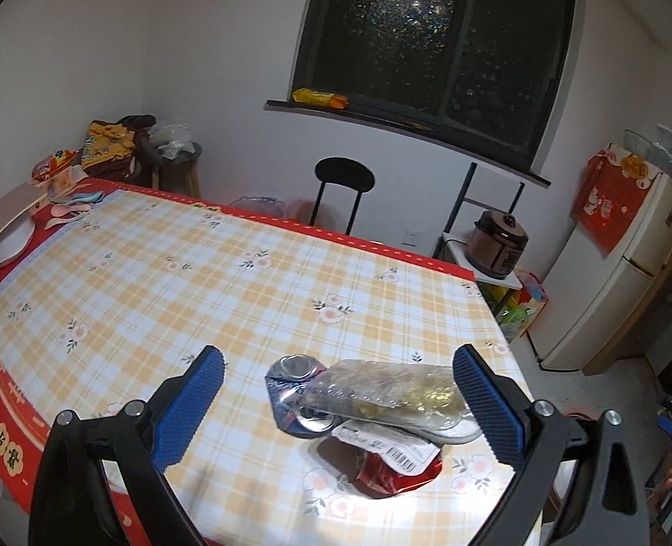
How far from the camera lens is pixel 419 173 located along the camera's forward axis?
1.35m

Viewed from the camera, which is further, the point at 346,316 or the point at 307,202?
the point at 307,202

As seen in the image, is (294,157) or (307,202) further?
(307,202)

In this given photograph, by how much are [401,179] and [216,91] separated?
1.03 m

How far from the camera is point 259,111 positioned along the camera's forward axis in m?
1.18

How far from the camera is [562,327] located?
1277mm

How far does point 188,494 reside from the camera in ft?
0.70

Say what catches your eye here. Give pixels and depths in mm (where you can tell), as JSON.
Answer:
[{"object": "red wrapper", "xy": [386, 475], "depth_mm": 244}, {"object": "refrigerator", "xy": [619, 296]}, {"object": "white label", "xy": [388, 445], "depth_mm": 239}, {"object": "red bag", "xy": [614, 199]}]

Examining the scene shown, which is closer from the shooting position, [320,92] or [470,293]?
[470,293]

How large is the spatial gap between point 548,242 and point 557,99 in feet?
3.06

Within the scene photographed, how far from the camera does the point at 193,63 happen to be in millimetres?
1003

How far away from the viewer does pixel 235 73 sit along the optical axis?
105.4 cm

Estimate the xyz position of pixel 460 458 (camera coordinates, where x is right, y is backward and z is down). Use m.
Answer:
(0.166, -0.301, 0.250)

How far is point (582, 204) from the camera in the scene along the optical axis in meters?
1.21

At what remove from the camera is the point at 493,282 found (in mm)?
1235

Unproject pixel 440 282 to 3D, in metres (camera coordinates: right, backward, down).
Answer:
(0.231, -0.608, 0.021)

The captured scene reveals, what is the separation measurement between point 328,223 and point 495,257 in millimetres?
884

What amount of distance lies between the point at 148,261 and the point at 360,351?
1.433 feet
